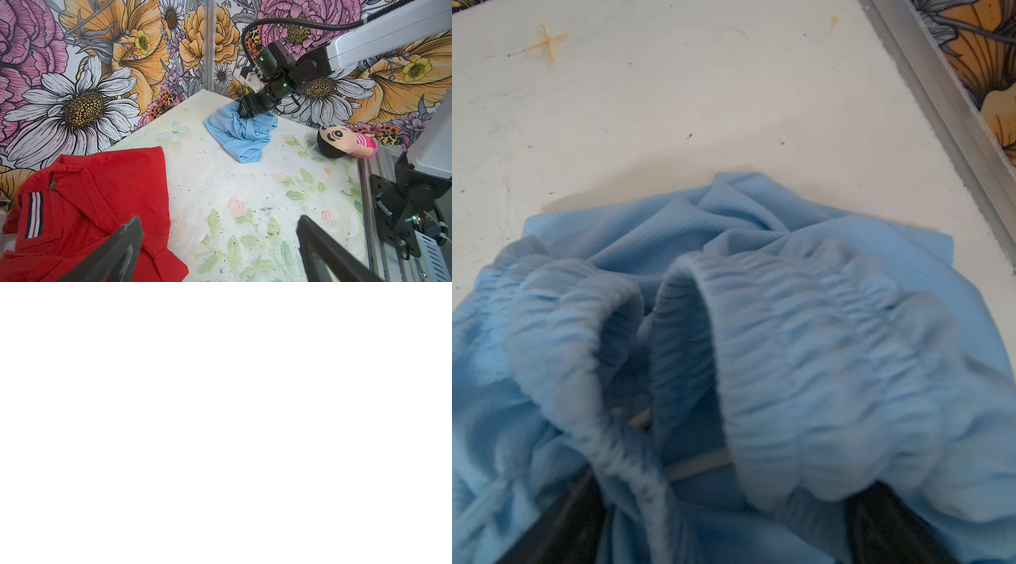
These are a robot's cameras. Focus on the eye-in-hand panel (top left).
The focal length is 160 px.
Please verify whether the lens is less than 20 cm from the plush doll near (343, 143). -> No
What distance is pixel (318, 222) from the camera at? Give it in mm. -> Around 377 mm.
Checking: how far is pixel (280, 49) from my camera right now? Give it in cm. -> I'd estimate 38.0 cm.
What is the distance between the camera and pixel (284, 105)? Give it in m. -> Approximately 0.741 m.
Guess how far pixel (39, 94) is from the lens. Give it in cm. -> I'd say 34.9 cm.
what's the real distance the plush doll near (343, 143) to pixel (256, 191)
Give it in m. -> About 0.305 m.
